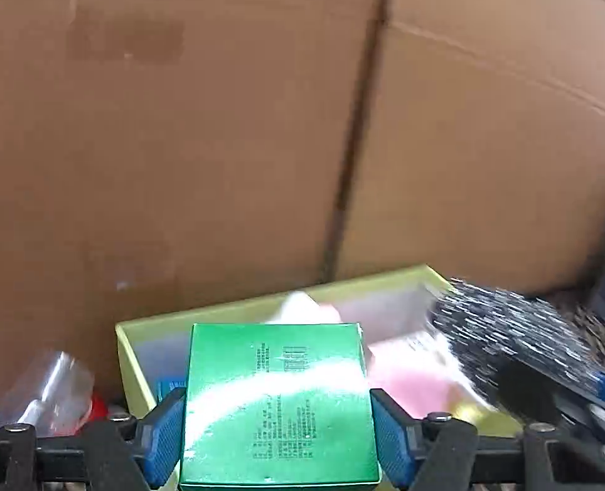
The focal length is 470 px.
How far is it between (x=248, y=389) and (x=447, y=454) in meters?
0.062

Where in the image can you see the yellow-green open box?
(135, 355)

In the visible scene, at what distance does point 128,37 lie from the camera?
228 millimetres

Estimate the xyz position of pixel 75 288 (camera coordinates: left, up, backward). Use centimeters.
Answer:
(14.9, -2.6, -28.0)

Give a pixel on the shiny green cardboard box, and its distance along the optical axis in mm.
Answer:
[279,412], 118 mm

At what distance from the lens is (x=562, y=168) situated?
0.478 m

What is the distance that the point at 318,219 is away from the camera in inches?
14.29

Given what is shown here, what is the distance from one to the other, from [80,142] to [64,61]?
4.9 centimetres

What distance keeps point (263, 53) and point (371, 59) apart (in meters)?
0.085

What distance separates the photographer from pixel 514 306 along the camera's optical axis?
18.5cm

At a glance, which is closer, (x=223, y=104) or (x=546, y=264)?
(x=223, y=104)

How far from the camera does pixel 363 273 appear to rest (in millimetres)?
403

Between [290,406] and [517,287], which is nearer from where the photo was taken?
[290,406]

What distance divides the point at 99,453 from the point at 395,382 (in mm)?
248

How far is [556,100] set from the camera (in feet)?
1.377

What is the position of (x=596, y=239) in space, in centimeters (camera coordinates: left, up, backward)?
(-45.2, 1.9, -61.3)

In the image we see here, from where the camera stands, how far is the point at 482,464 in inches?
3.30

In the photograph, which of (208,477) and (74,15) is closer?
(208,477)

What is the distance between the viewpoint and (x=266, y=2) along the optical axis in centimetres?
25.9
